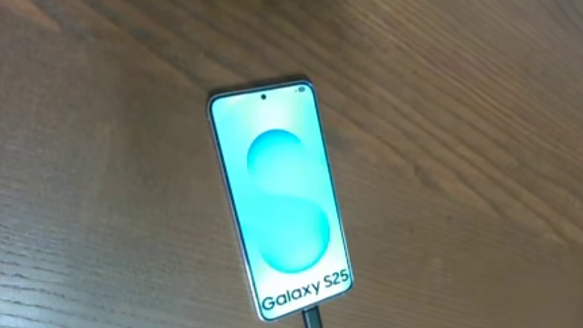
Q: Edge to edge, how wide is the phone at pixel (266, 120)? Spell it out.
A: Seven centimetres
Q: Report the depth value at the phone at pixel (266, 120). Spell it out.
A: Twenty-seven centimetres
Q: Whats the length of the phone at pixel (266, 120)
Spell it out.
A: Fifteen centimetres
